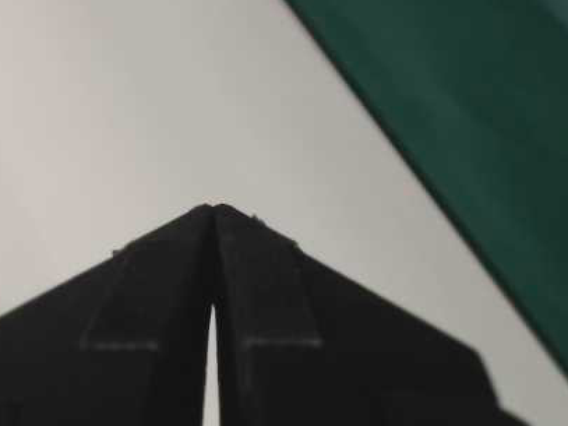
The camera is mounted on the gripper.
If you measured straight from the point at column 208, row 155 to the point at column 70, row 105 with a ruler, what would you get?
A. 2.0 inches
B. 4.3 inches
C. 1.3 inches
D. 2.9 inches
D. 2.9 inches
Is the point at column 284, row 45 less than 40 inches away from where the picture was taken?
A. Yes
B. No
A. Yes
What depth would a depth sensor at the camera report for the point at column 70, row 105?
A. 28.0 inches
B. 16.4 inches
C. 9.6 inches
B. 16.4 inches
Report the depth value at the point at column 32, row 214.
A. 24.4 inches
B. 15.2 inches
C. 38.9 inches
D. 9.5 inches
B. 15.2 inches
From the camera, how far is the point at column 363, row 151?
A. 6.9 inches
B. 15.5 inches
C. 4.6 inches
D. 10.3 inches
B. 15.5 inches
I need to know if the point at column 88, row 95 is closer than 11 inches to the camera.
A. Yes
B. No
B. No
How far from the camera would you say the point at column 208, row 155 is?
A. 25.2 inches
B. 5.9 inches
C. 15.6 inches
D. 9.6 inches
C. 15.6 inches
